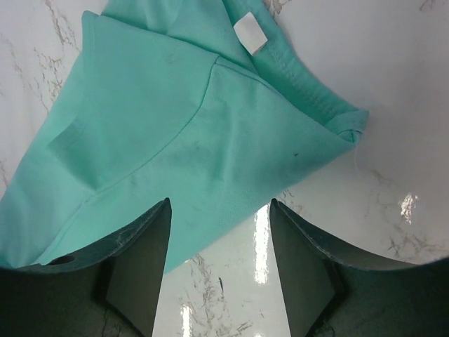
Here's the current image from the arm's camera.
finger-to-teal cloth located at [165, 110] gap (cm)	10.8
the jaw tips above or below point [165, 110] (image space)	below
